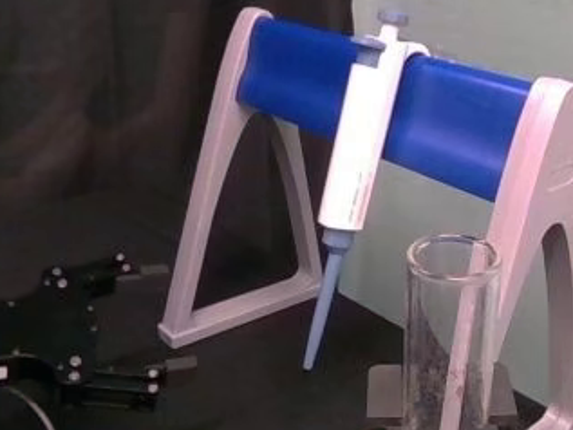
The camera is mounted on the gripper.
Say which is more distant from the camera: the spot at (x=28, y=65) or the spot at (x=259, y=400). Return JSON.
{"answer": "spot at (x=28, y=65)"}
Say which is more distant from the camera: the spot at (x=161, y=96) or the spot at (x=264, y=199). Return JSON.
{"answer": "spot at (x=264, y=199)"}
Say which is more distant from the camera: the spot at (x=306, y=320) or the spot at (x=530, y=405). Return JSON.
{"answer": "spot at (x=306, y=320)"}
Estimate the camera's range to the spot at (x=141, y=358). Use cm. Return JSON.
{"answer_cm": 60.7}
If I drew a straight line from the spot at (x=28, y=65) to the spot at (x=141, y=358), how long would it be? Use cm. Return JSON.
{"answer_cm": 39.1}
how far is the spot at (x=306, y=320) from the spot at (x=264, y=199) in real life
Use cm. Return JSON.
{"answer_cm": 41.0}
